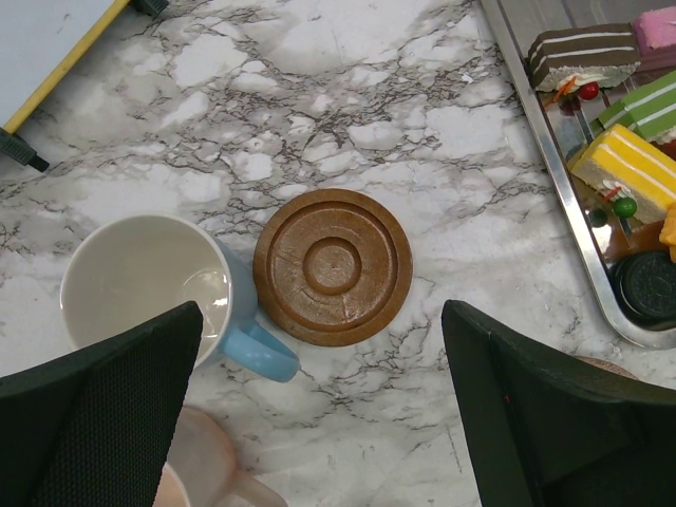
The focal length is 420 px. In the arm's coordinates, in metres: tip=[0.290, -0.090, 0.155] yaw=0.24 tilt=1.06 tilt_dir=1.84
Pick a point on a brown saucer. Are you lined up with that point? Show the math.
Brown saucer: pixel (332, 258)
Where the gripper would land if lowered straight down: (338, 322)
Gap right in the image ≈ -0.005 m
Gap up in the image ≈ 0.044 m
Image right, in the arm's axes = (cos(yaw), sin(yaw)) = (cos(0.24), sin(0.24)) = (0.971, 0.238)
Image up, in the arm's axes = (-sin(yaw), cos(yaw)) = (-0.238, 0.971)
Move = gap right × image right + gap up × image up = -0.005 × (0.971, 0.238) + 0.044 × (-0.238, 0.971) = (-0.015, 0.042) m
Goal = tip + move = (0.290, -0.090) + (-0.015, 0.042) = (0.275, -0.048) m
Length of the move = √((-0.015)² + 0.042²) = 0.045 m
Lined up (within 0.02 m)? 0.045 ≥ 0.02, so no
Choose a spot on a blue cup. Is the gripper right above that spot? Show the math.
Blue cup: pixel (144, 264)
Where the gripper would land if lowered straight down: (338, 322)
Gap right in the image ≈ -0.110 m
Gap up in the image ≈ 0.031 m
Image right, in the arm's axes = (cos(yaw), sin(yaw)) = (cos(0.24), sin(0.24)) = (0.971, 0.238)
Image up, in the arm's axes = (-sin(yaw), cos(yaw)) = (-0.238, 0.971)
Move = gap right × image right + gap up × image up = -0.110 × (0.971, 0.238) + 0.031 × (-0.238, 0.971) = (-0.114, 0.004) m
Goal = tip + move = (0.290, -0.090) + (-0.114, 0.004) = (0.176, -0.086) m
Length of the move = √((-0.114)² + 0.004²) = 0.114 m
Lined up (within 0.02 m)? 0.114 ≥ 0.02, so no
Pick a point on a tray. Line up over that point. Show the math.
Tray: pixel (518, 21)
Where the gripper would land if lowered straight down: (338, 322)
Gap right in the image ≈ 0.139 m
Gap up in the image ≈ 0.227 m
Image right, in the arm's axes = (cos(yaw), sin(yaw)) = (cos(0.24), sin(0.24)) = (0.971, 0.238)
Image up, in the arm's axes = (-sin(yaw), cos(yaw)) = (-0.238, 0.971)
Move = gap right × image right + gap up × image up = 0.139 × (0.971, 0.238) + 0.227 × (-0.238, 0.971) = (0.081, 0.253) m
Goal = tip + move = (0.290, -0.090) + (0.081, 0.253) = (0.371, 0.163) m
Length of the move = √(0.081² + 0.253²) = 0.266 m
Lined up to begin with (within 0.02 m)? 0.266 ≥ 0.02, so no
